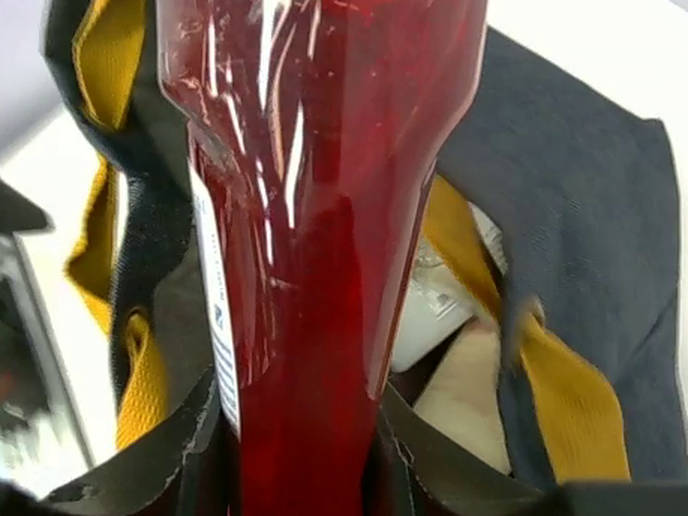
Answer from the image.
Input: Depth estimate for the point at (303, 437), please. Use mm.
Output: 92 mm
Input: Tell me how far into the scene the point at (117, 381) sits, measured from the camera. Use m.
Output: 0.231 m
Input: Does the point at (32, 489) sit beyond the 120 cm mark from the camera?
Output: nope
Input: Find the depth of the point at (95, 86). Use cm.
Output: 26.8 cm
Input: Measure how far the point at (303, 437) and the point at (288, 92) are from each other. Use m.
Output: 0.052 m
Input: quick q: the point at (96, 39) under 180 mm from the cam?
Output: nope
